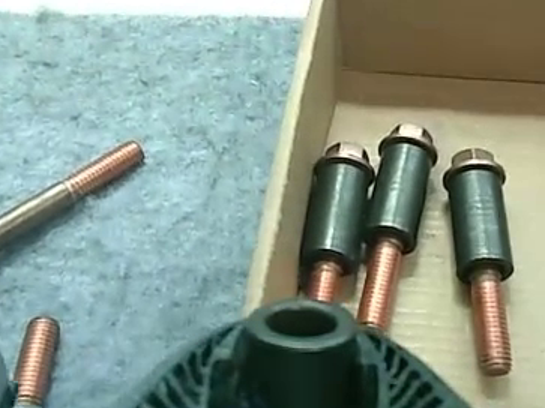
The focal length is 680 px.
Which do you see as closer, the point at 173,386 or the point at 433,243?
the point at 173,386

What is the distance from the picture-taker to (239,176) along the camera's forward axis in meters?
0.250

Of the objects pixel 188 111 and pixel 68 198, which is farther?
pixel 188 111

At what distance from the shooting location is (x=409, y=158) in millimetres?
224

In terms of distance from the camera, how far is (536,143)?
0.804 ft

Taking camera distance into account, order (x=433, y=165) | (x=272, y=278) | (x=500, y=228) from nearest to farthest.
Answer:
(x=272, y=278), (x=500, y=228), (x=433, y=165)

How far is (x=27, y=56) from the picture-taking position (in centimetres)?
29.9

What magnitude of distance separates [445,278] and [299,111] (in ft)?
0.239

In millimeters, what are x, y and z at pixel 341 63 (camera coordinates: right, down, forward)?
(28, -56, 271)

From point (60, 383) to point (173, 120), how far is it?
10.8 cm

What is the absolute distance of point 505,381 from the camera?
0.638ft

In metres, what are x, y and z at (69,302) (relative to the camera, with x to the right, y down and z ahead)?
(-0.065, 0.032, 0.226)

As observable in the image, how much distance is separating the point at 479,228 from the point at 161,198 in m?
0.112

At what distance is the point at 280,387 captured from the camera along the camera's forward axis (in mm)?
116

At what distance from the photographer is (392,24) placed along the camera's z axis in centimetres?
25.2

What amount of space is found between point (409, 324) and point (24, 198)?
0.471 ft

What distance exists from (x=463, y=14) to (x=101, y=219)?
5.87 inches

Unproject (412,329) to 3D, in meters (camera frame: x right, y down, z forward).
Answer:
(0.043, 0.039, 0.207)

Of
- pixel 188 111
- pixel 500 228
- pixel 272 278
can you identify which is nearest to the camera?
pixel 272 278

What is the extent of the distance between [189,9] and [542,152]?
0.544ft

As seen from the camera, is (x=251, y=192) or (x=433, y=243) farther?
(x=251, y=192)

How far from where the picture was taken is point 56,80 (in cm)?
28.8

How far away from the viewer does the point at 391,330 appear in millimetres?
207
